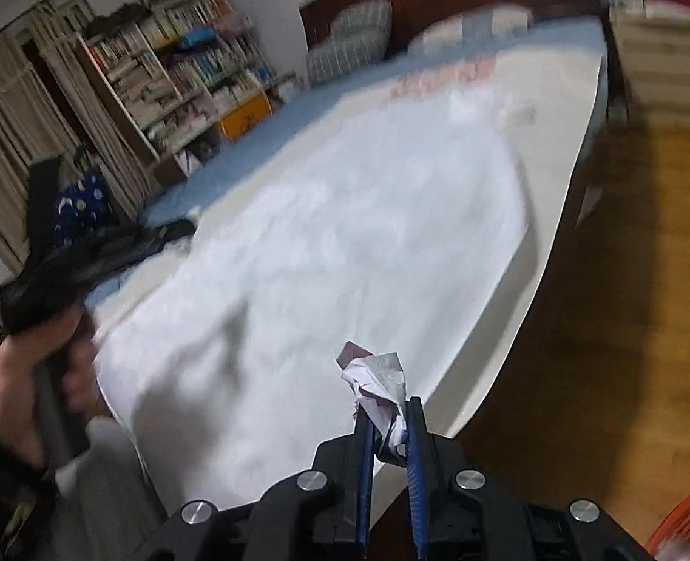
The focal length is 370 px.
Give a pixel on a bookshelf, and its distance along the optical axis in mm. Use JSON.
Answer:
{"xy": [174, 66], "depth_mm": 2100}

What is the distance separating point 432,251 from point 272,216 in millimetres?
388

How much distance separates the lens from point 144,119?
2023mm

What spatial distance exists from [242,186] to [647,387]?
1.067 meters

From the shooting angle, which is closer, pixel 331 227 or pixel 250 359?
pixel 250 359

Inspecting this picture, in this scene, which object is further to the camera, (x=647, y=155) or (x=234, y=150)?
(x=234, y=150)

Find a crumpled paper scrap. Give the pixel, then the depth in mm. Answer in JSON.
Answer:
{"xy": [374, 382], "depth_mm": 119}

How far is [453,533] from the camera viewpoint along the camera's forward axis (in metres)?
0.058

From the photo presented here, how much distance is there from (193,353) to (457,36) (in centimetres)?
169.0

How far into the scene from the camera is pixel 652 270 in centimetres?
68.5

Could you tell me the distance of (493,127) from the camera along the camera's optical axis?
0.412 metres

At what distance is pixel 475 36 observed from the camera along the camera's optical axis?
1.287 metres

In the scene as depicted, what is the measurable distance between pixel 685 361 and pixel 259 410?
782 millimetres

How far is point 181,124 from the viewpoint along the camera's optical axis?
86.91 inches

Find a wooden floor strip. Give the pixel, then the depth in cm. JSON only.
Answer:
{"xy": [659, 266], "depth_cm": 67.7}

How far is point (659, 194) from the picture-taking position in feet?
2.706

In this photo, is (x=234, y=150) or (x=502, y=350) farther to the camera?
(x=234, y=150)

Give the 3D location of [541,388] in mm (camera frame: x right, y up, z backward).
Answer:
(393, -212, -653)

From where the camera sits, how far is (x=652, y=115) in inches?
42.26

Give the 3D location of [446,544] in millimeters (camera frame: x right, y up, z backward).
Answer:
(18, -50, -56)
